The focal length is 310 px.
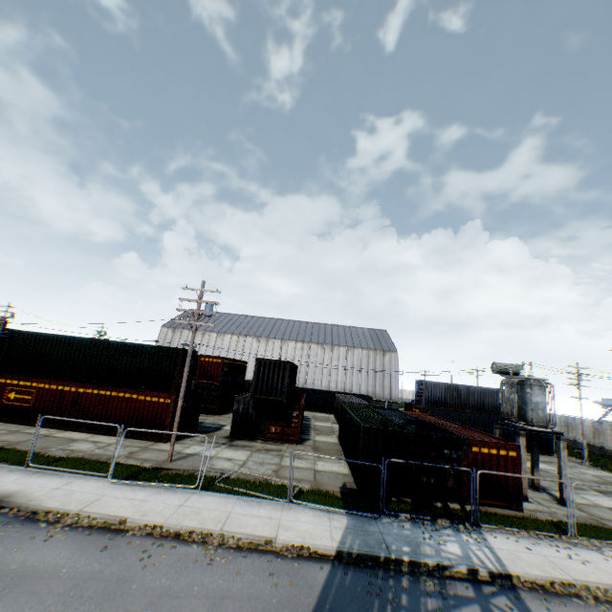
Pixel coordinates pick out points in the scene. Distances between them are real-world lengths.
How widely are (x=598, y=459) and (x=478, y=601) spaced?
34399 millimetres

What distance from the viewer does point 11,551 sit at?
26.8 ft

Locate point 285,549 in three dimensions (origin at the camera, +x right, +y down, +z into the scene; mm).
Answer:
(-651, 7711, 9695)

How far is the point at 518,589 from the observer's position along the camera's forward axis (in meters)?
9.02

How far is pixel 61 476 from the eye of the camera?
1270 centimetres

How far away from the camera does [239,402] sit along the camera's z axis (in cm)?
2361

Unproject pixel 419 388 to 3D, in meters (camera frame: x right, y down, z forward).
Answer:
(13.17, 9.61, 35.56)

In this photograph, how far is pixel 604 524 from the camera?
14.2 meters

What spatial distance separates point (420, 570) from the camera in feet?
30.8

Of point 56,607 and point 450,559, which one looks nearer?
point 56,607

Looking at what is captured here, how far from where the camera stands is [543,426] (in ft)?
55.2

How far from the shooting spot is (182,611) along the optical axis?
686 cm

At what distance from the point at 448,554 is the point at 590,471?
80.5 ft

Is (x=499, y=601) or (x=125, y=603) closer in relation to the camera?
(x=125, y=603)

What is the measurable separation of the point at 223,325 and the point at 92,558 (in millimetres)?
58614

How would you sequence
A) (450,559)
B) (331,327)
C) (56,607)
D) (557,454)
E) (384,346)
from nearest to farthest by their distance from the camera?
1. (56,607)
2. (450,559)
3. (557,454)
4. (384,346)
5. (331,327)

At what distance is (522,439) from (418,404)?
18993 mm

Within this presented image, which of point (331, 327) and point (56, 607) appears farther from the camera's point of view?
point (331, 327)

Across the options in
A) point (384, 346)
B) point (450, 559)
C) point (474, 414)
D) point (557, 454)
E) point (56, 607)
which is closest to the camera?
point (56, 607)

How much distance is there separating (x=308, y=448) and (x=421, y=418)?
893 cm

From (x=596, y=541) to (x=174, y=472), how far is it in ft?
59.5

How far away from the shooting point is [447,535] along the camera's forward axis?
444 inches

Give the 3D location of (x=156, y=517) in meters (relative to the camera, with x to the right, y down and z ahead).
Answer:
(-5.05, 7.14, 10.32)
